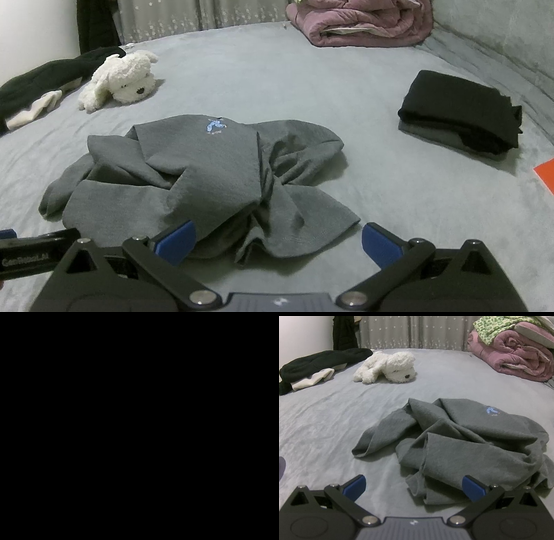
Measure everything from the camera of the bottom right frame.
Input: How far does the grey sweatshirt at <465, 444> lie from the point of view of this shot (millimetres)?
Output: 214
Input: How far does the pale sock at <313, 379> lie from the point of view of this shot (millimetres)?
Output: 611
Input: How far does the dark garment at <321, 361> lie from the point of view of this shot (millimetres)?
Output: 647
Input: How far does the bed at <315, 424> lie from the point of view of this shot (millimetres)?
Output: 333
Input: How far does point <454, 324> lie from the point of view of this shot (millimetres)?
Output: 1825
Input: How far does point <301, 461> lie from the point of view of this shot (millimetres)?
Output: 233
